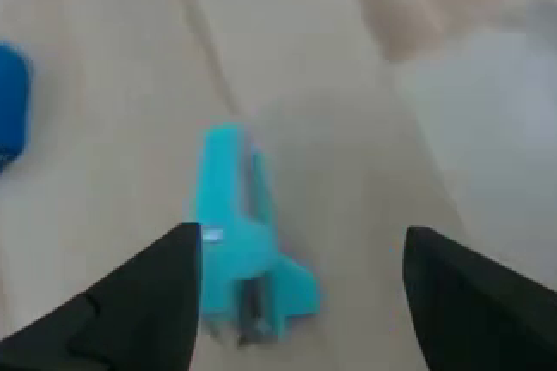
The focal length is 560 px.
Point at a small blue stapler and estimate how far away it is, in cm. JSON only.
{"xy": [263, 303], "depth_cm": 12.9}
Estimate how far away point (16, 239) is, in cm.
17.2
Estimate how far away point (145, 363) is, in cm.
7.0
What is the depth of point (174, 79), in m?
0.152
